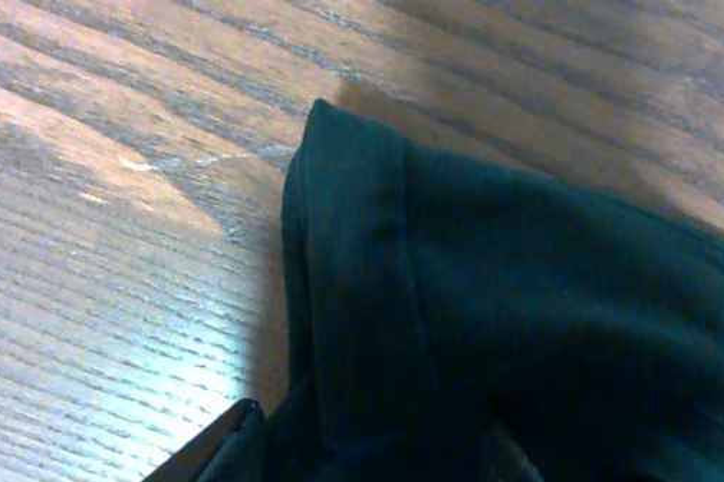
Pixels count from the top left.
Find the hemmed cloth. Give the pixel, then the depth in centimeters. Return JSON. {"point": [548, 316], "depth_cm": 10.6}
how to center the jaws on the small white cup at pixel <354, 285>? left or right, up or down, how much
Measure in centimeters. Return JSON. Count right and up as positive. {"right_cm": null, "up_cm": null}
